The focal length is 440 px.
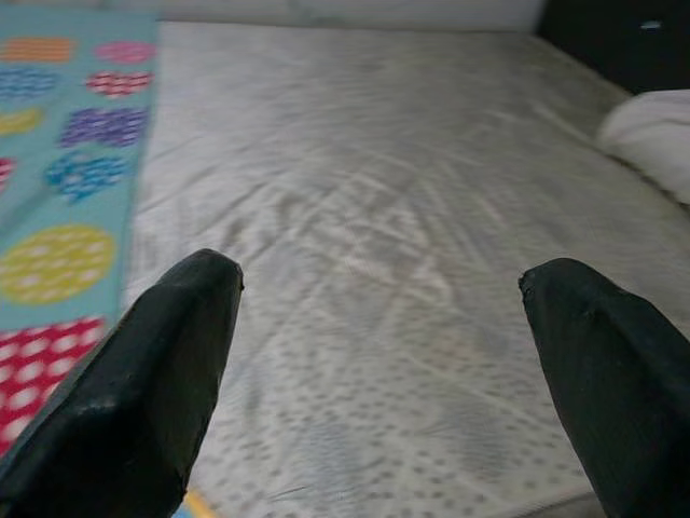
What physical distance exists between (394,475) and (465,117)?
0.85 metres

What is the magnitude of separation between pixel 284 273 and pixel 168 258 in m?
0.16

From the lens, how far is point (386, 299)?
595 millimetres

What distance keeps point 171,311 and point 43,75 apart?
3.653 feet

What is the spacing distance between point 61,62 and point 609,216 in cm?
119.2

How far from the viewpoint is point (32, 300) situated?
0.52m

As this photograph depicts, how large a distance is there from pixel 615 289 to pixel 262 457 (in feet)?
1.39

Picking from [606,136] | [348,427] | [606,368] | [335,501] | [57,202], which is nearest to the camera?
[606,368]

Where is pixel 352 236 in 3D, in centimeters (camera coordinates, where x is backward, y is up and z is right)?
(-67.9, 3.0, 0.9)

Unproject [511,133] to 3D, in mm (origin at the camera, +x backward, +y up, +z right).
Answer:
(-1002, 283, 381)

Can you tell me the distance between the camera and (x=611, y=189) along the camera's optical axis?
34.77 inches

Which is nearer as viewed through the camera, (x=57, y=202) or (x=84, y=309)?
(x=84, y=309)

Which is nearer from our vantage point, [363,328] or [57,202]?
[363,328]

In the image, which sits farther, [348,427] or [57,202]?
[57,202]

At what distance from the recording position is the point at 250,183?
74.7cm

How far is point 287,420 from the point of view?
46.1 cm

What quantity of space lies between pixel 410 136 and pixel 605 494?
0.91m

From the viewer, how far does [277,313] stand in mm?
560

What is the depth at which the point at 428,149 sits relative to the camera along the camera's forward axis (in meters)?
0.90

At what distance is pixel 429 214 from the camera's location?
0.74 meters

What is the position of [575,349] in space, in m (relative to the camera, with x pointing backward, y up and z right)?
(-0.082, -0.017, 0.043)

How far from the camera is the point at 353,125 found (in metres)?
0.93

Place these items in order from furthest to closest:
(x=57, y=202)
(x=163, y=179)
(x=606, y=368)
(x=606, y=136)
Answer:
1. (x=606, y=136)
2. (x=163, y=179)
3. (x=57, y=202)
4. (x=606, y=368)
